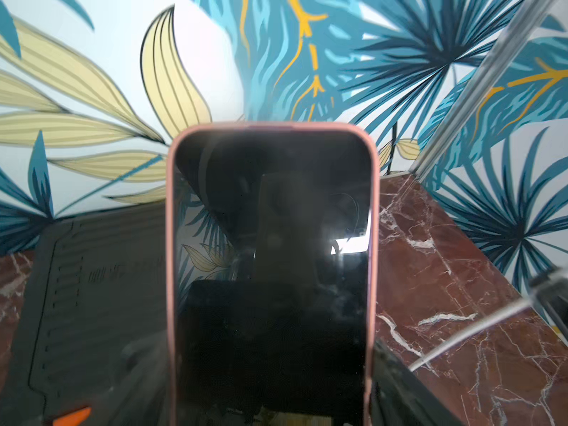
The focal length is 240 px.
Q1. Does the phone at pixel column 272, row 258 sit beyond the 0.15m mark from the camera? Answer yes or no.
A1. no

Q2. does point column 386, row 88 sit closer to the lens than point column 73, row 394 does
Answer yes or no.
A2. no

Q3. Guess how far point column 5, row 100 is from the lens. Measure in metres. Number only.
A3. 0.264

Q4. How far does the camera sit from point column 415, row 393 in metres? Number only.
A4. 0.068

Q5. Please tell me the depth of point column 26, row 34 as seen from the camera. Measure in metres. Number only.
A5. 0.236

